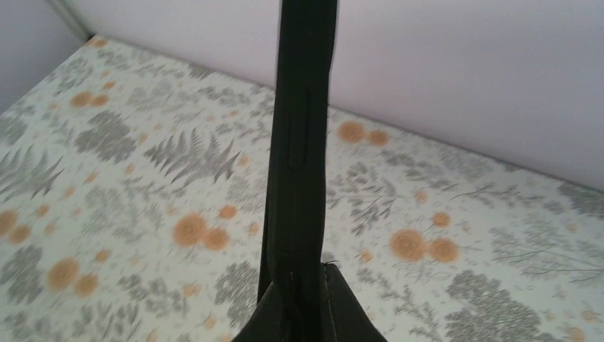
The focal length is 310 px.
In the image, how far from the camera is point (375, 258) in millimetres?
362

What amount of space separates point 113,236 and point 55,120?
11.23 inches

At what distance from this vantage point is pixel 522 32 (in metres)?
0.268

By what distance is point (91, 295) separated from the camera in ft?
1.238

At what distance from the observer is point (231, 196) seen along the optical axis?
42.5 centimetres

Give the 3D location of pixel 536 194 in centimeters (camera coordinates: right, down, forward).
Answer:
(29.2, 2.6, 37.9)

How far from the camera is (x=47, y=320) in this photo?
368 mm

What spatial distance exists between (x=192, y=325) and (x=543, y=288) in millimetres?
391

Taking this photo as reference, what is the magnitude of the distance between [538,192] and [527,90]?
0.474ft

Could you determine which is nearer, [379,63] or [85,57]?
[379,63]

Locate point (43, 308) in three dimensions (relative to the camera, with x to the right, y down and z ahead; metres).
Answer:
(-0.323, 0.167, 0.376)

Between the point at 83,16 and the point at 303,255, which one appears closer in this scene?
the point at 303,255

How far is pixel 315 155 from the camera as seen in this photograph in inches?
2.79

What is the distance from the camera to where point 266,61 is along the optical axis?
474mm

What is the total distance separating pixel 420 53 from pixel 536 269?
273 mm

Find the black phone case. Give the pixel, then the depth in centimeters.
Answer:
(302, 129), 7.2 centimeters

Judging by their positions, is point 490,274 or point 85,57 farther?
point 85,57

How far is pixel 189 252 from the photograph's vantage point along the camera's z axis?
0.391 metres
